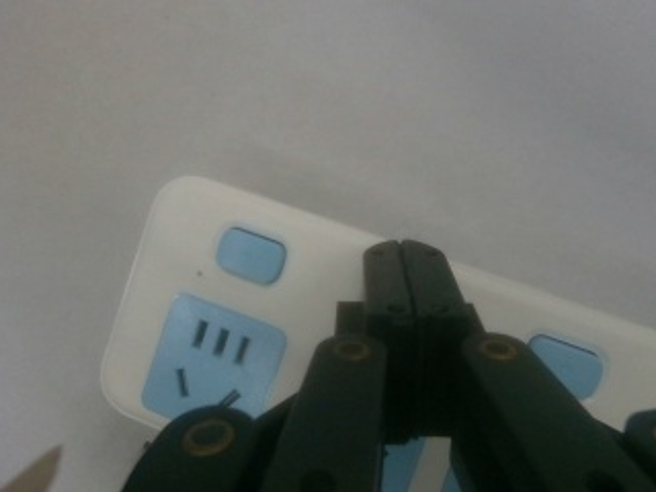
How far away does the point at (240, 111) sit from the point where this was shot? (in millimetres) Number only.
160
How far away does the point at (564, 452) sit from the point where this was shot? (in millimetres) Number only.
48
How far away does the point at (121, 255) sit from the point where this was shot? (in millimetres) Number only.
162
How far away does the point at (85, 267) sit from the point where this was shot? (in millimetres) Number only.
163
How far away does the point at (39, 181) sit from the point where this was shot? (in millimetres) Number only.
168
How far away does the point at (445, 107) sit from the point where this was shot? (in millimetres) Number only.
150
